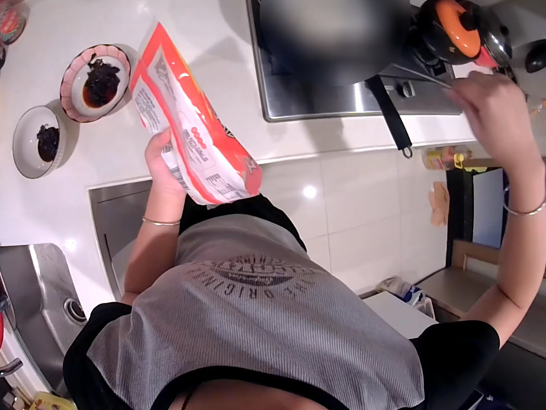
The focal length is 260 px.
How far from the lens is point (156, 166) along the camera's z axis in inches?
12.86

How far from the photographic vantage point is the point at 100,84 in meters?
0.402

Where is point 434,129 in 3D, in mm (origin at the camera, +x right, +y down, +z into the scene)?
(509, -224, 655)

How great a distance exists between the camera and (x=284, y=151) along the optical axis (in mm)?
540

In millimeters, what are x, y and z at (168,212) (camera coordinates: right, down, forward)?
(-156, 13, 358)

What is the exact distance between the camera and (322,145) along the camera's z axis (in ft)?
1.831

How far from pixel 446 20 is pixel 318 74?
1.389ft

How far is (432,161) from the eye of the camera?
162.5 centimetres

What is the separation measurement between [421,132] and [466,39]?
0.330 m

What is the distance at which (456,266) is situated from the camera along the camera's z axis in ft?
6.139

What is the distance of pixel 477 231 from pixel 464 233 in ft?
1.394

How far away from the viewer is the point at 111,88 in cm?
41.5

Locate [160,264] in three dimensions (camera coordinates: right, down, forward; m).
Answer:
(-0.172, 0.094, 0.357)

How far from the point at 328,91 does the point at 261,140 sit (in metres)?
0.319

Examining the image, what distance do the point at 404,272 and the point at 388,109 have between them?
1.734 m

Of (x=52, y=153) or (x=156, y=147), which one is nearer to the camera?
(x=156, y=147)

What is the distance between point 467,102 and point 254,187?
0.874 ft

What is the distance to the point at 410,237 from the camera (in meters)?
1.702

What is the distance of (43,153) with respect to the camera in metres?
0.375
